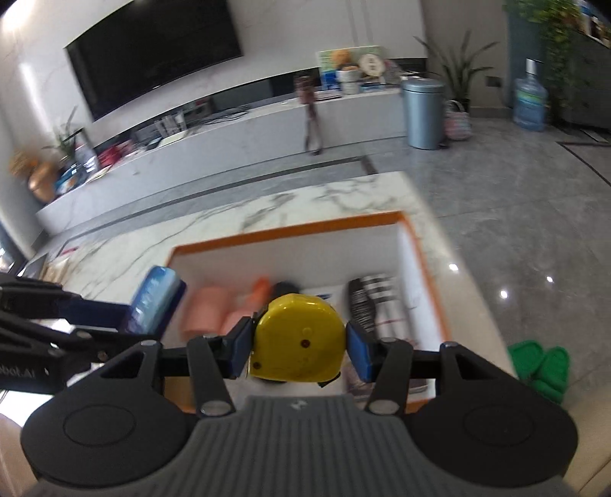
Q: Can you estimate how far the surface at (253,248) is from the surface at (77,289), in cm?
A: ~54.8 centimetres
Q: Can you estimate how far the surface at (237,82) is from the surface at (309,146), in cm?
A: ~67.7 centimetres
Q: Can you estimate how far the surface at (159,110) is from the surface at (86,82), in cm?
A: ~67.2 centimetres
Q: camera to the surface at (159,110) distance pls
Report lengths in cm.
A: ~168.5 centimetres
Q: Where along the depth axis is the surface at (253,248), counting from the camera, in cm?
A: ~36.7 centimetres
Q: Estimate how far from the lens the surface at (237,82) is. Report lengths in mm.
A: ~1629 millimetres
